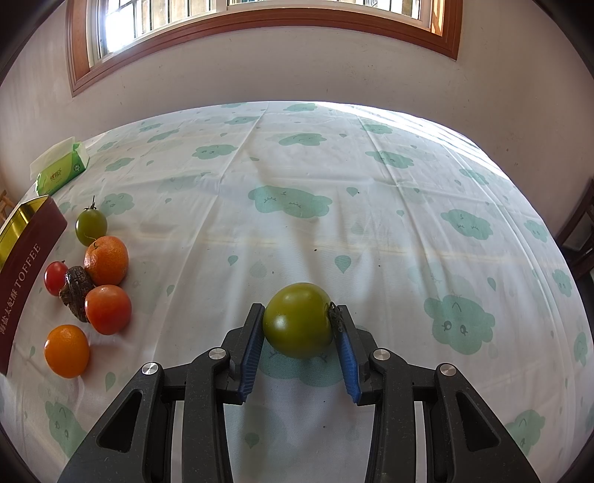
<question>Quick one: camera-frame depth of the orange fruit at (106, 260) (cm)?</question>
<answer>11.9 centimeters.</answer>
